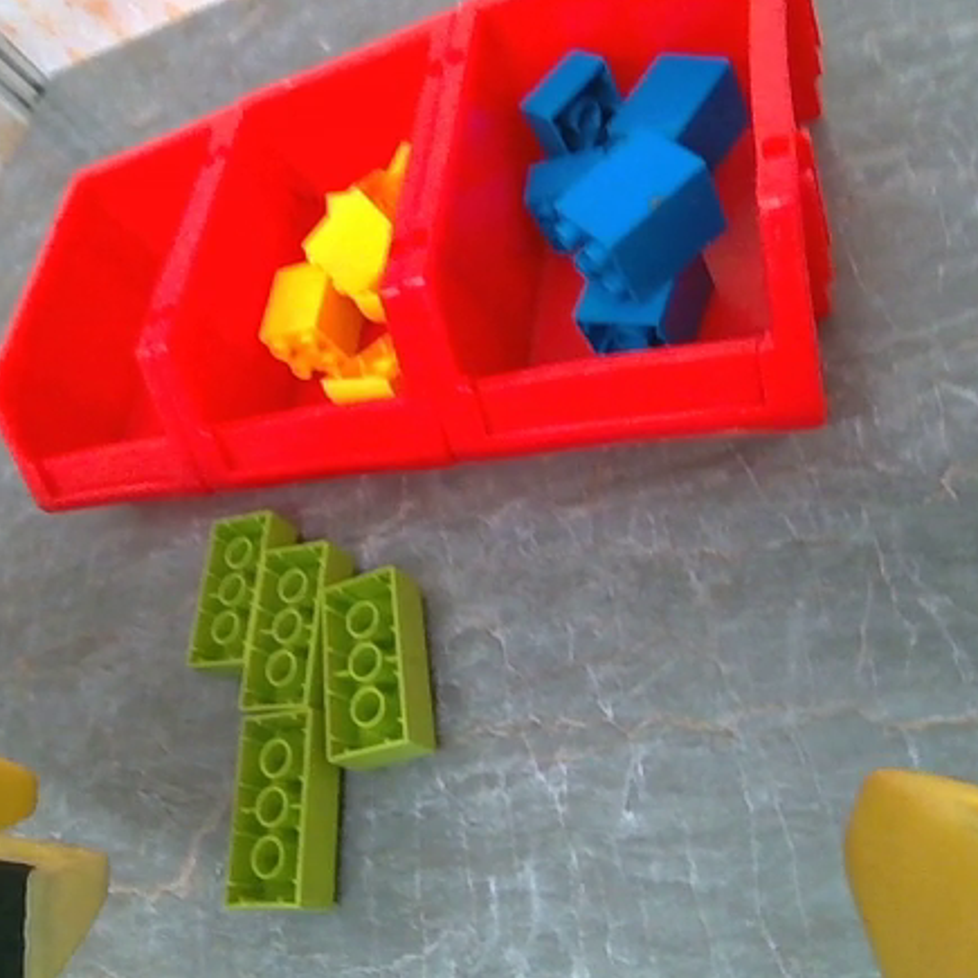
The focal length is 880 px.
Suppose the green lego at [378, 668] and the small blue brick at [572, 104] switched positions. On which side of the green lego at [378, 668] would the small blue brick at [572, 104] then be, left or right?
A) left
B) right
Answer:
A
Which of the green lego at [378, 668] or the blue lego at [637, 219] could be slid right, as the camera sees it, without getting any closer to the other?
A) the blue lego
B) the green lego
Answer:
A
